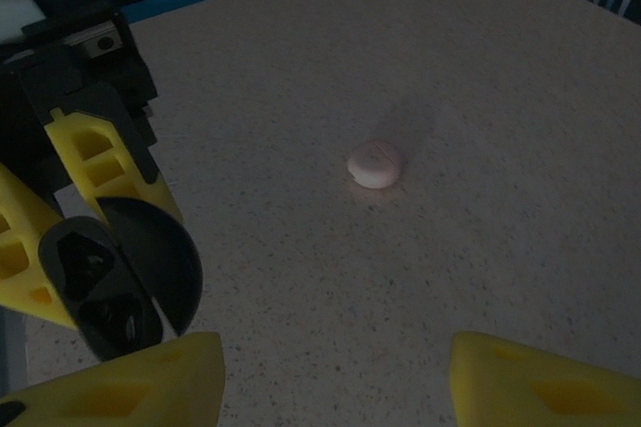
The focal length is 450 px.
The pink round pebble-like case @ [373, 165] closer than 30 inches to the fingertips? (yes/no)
Yes
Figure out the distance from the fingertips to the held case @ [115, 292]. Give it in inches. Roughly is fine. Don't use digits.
Three inches
